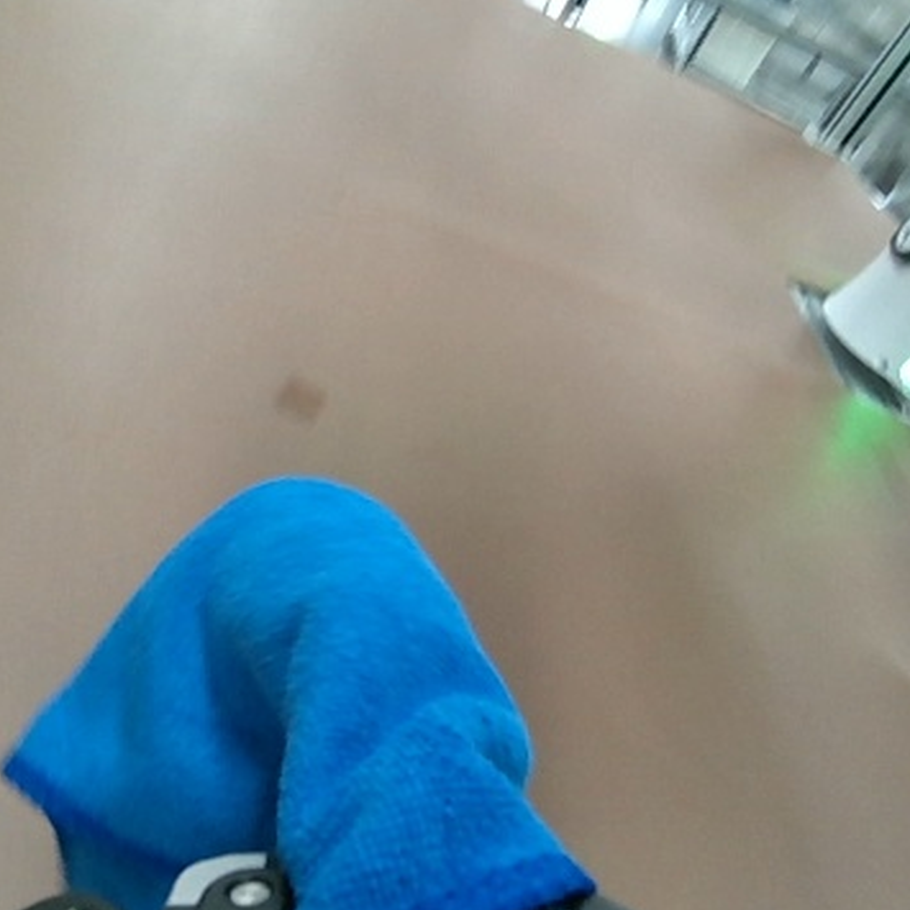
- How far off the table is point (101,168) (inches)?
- Around 0.0 in
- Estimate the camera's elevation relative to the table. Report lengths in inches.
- Around 13.5 in
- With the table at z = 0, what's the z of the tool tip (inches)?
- Around 7.7 in
